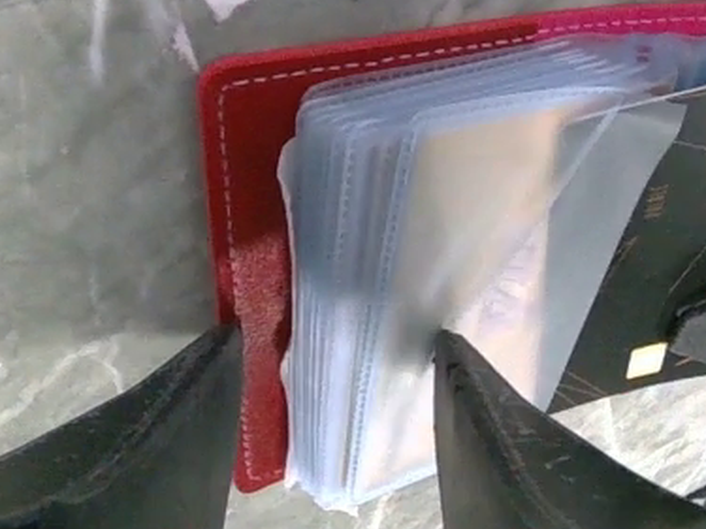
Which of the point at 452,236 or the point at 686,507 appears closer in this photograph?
the point at 686,507

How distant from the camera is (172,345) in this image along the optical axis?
155mm

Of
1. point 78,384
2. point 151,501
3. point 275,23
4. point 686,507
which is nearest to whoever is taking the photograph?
point 686,507

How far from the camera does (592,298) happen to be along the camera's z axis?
0.529ft

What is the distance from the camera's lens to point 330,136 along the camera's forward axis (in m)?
0.119

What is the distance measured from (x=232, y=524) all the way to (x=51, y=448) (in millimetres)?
121

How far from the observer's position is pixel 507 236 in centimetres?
14.0

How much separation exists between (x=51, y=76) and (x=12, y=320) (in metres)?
0.045

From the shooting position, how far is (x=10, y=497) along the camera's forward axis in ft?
0.241

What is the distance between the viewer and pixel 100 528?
0.078 m

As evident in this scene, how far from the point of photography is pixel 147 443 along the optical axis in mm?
93

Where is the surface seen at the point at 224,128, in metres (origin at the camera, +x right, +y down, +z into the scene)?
(-0.020, -0.021, 0.126)

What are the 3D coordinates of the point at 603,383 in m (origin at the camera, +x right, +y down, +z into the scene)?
(0.057, 0.027, 0.184)

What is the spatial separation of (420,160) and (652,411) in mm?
169

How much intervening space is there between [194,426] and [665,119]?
91 millimetres

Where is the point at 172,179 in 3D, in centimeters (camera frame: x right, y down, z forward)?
(-2.9, -1.4, 13.1)

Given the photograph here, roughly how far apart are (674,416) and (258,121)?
196mm

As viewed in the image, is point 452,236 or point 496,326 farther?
point 496,326

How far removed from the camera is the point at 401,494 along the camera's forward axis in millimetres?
225

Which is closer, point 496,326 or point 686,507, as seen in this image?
point 686,507

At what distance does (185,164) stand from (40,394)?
54 mm

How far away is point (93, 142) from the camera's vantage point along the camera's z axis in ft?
0.397

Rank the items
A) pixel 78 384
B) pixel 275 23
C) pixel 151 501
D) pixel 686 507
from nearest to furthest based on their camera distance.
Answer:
1. pixel 686 507
2. pixel 151 501
3. pixel 275 23
4. pixel 78 384
